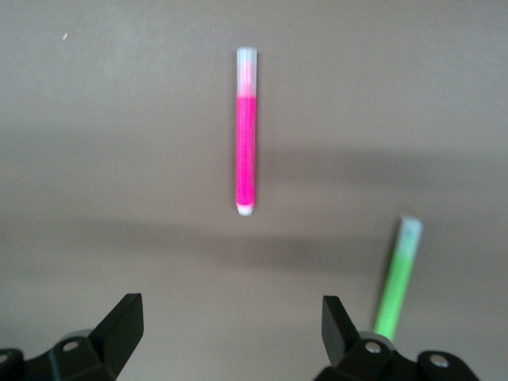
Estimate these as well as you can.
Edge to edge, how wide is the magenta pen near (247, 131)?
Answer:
0.6 inches
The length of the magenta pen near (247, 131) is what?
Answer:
5.5 inches
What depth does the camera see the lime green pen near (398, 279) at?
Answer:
11.4 inches
